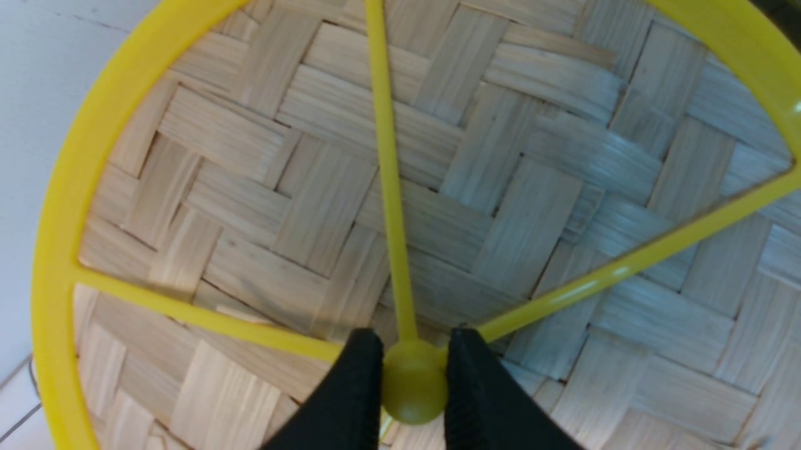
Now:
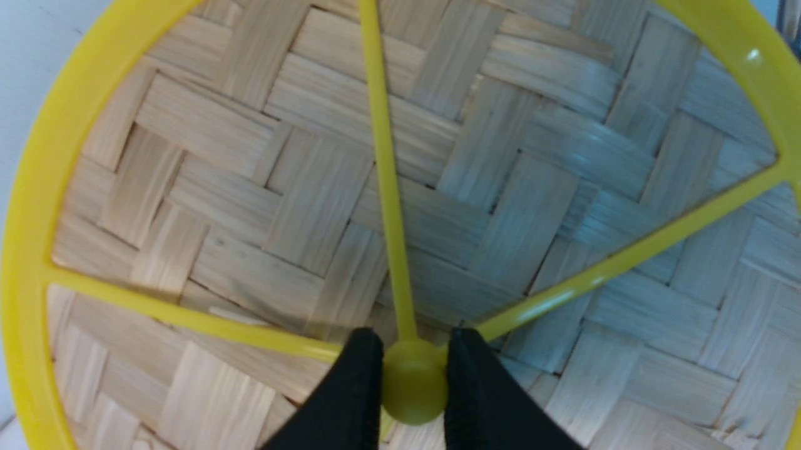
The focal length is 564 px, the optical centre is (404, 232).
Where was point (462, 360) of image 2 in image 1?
on the gripper
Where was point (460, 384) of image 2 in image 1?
on the gripper
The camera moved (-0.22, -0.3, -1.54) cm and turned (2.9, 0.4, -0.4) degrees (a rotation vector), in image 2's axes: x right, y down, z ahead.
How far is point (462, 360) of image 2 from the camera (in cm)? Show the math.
In image 1: it moves with the camera, so can't triangulate
Estimated depth ≈ 10.0 cm
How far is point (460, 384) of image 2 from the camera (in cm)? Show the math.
In image 1: it moves with the camera, so can't triangulate
Estimated depth ≈ 9.8 cm
